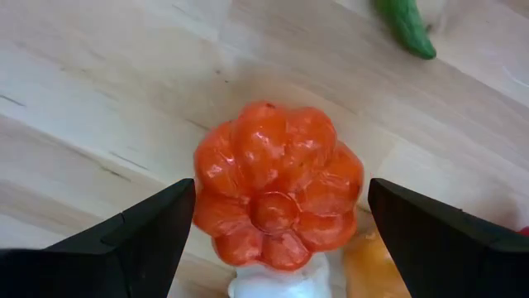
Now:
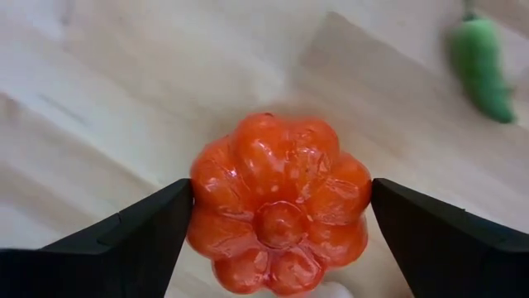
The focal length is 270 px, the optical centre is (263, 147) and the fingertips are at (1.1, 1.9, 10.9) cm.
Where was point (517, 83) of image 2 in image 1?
[435, 18]
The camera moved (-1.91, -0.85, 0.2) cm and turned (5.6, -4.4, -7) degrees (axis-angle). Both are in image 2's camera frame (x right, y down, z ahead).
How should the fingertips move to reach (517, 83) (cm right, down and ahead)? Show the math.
Same point in image 1: (435, 18)
Lens distortion: small
Corrected for the turn = (435, 18) rotated by (-5.6, 4.4, 7) degrees = (472, 66)
Shift in x = 472 - 517 = -45 px
Pixels from centre = 472 - 263 = 209 px
Depth = (focal length * move right - pixels from centre * move ahead) / shift = (270 * (-1.91) - 209 * 0.2) / (-45) = (-515.7 - 41.8) / (-45) = -557.5 / (-45) = 12.4 cm
Right of the camera ≈ 11.9 cm
Down from the camera ≈ -3.0 cm
From the fingertips = (right, down, depth) - fingertips = (11.9, -3.0, 12.4) - (1.1, 1.9, 10.9) = (10.8, -4.9, 1.5) cm
Would closing now pinch that exact spot? no
